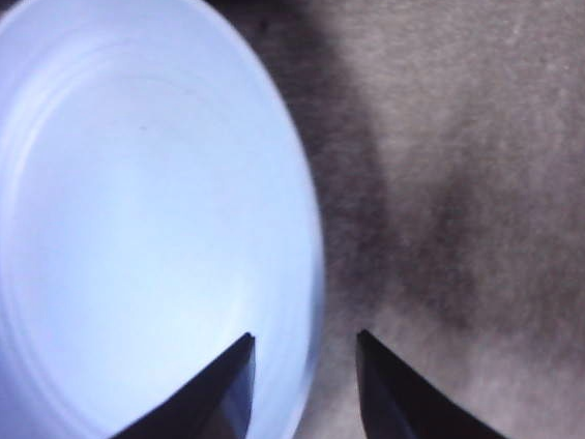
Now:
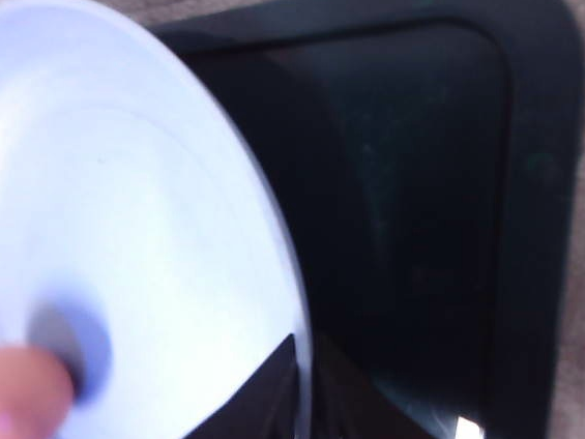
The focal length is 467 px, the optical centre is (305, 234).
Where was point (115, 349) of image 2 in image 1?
out of view
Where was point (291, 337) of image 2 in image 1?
on the gripper
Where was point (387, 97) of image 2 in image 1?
out of view
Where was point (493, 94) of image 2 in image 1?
out of view
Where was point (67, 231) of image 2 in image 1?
out of view
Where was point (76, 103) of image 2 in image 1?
out of view
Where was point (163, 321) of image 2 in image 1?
out of view
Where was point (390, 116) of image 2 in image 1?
out of view
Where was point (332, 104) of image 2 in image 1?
out of view
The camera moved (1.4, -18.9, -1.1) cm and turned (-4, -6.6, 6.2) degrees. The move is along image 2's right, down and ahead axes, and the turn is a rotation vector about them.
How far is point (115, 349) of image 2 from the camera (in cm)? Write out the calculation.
Same point in image 1: out of view, so can't triangulate
Estimated depth ≈ 17.6 cm
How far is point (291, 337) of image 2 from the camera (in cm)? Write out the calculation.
Same point in image 1: it moves with the camera, so can't triangulate
Estimated depth ≈ 11.9 cm
